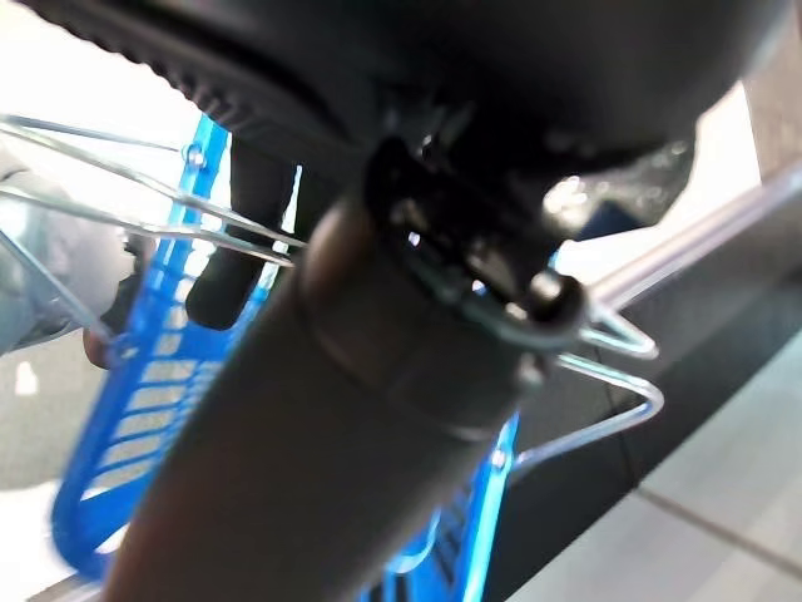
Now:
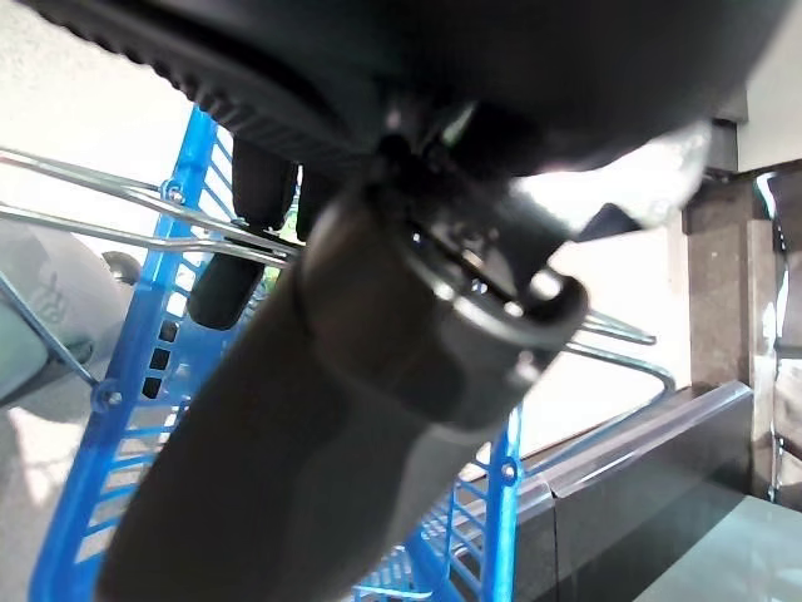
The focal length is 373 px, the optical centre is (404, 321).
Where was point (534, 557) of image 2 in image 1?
[573, 379]
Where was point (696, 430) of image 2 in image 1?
[767, 223]
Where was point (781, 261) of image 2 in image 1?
out of view
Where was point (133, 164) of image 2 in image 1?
[39, 62]
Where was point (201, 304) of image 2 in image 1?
moved
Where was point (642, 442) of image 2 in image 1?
[696, 245]
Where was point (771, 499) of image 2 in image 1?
out of view
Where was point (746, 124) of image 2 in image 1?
out of view
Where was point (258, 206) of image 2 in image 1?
moved
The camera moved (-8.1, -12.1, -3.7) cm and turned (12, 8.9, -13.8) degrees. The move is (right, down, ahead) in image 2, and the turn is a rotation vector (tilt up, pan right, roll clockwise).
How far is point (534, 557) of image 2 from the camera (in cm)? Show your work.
Match in image 1: (573, 379)
Lens distortion: small
With the camera's turn undone = (573, 379) rotated by (-12, -8.9, 13.8) degrees = (488, 490)
Shift in y = 490 - 557 = -67 px
Pixels from centre = 490 - 321 = 169 px
Depth = (focal length * move down - pixels from centre * move ahead) / shift = (373 * (-12.1) - 169 * (-3.7)) / (-67) = (-4513.3 - (-625.3)) / (-67) = -3888 / (-67) = 58.0 cm
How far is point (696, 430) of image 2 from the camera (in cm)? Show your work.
Match in image 1: (767, 223)
Lens distortion: small
With the camera's turn undone = (767, 223) rotated by (-12, -8.9, 13.8) degrees = (668, 380)
Shift in y = 380 - 430 = -50 px
Pixels from centre = 380 - 321 = 59 px
Depth = (focal length * move down - pixels from centre * move ahead) / shift = (373 * (-12.1) - 59 * (-3.7)) / (-50) = (-4513.3 - (-218.3)) / (-50) = -4295 / (-50) = 85.9 cm
